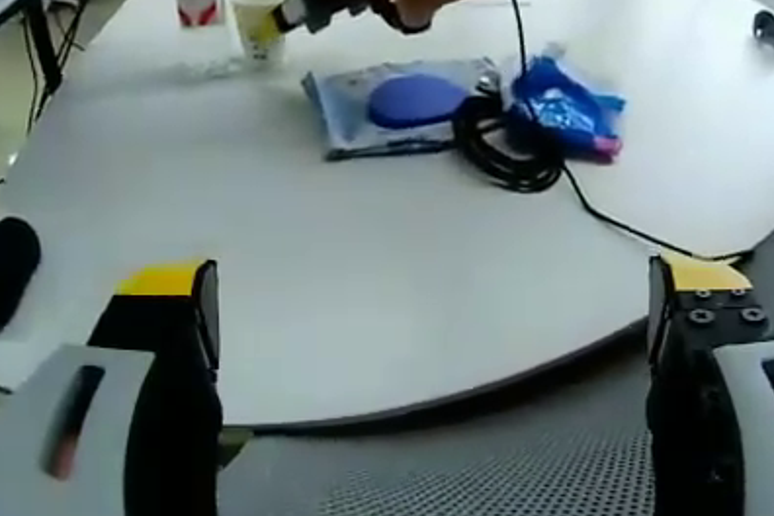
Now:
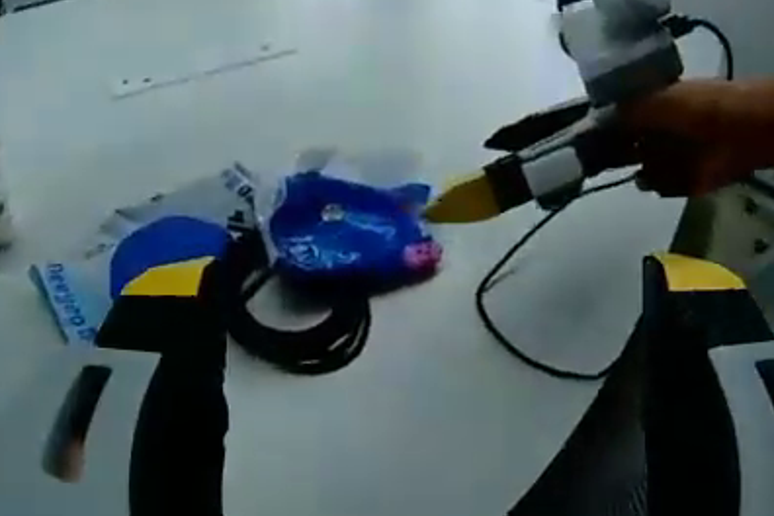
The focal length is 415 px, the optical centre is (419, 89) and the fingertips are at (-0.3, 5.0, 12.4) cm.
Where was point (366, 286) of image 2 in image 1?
[564, 150]
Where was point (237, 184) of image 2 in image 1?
[483, 68]
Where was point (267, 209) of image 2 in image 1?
[510, 78]
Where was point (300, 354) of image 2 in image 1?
[513, 175]
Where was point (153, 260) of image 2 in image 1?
[410, 96]
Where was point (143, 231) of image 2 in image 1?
[403, 79]
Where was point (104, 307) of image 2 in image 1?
[361, 115]
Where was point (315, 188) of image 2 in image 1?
[548, 72]
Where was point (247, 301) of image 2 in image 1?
[482, 134]
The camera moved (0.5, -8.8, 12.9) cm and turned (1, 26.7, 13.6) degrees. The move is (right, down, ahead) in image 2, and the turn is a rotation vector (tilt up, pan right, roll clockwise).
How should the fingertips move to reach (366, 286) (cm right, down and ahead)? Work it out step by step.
Match in image 1: (564, 150)
Lens distortion: too large to triangulate
Depth by eye ~ 27.6 cm
Right of the camera ~ -3.8 cm
Down from the camera ~ 14.3 cm
From the fingertips = (right, down, depth) - fingertips = (-3.8, 14.3, 27.6) - (-0.3, 5.0, 12.4) = (-3.5, 9.3, 15.2) cm
Between the fingers? no
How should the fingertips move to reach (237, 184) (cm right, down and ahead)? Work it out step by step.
Match in image 1: (483, 68)
Lens distortion: too large to triangulate
Depth by eye ~ 32.2 cm
Right of the camera ~ -15.5 cm
Down from the camera ~ 8.1 cm
From the fingertips = (right, down, depth) - fingertips = (-15.5, 8.1, 32.2) - (-0.3, 5.0, 12.4) = (-15.2, 3.1, 19.8) cm
Between the fingers? no
